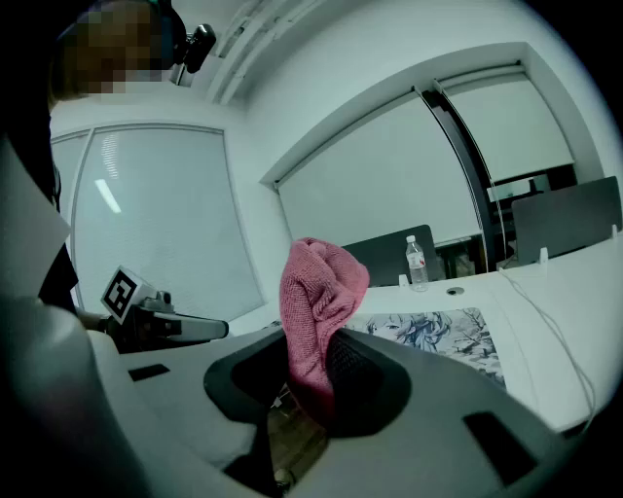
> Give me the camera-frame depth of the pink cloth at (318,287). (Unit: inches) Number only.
3.5
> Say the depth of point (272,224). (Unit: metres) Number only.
1.245
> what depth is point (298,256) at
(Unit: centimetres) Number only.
9.6
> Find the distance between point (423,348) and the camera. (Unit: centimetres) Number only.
25.4
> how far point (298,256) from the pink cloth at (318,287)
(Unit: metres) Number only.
0.024
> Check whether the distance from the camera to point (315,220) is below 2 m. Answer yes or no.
Yes
